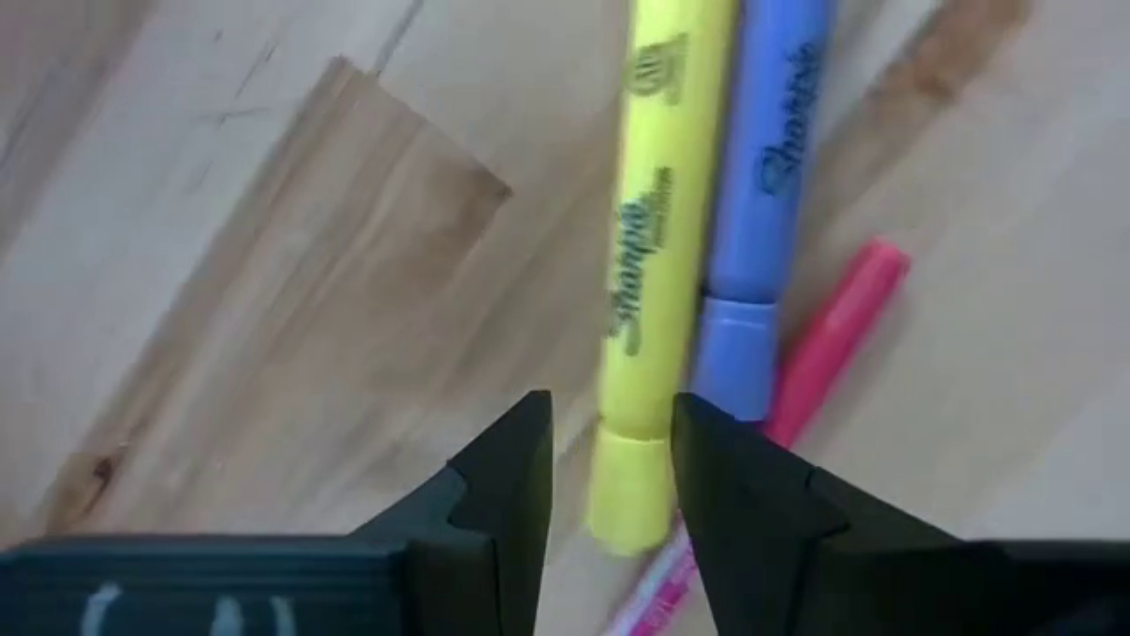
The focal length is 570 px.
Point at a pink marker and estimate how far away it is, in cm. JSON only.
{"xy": [818, 361], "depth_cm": 12.0}
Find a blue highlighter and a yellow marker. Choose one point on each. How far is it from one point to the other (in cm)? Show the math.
Blue highlighter: pixel (786, 29), depth ≈ 9.8 cm
Yellow marker: pixel (677, 73), depth ≈ 9.8 cm
Gap across the image ≈ 2.0 cm
Depth gap = 9.8 - 9.8 = 0.0 cm
Straight-line distance = √(gap across the image² + depth gap²) = √(2.0² + 0.0²) = 2.0 cm
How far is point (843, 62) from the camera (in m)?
0.115
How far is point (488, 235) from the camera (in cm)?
12.1
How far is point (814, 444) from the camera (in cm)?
13.5
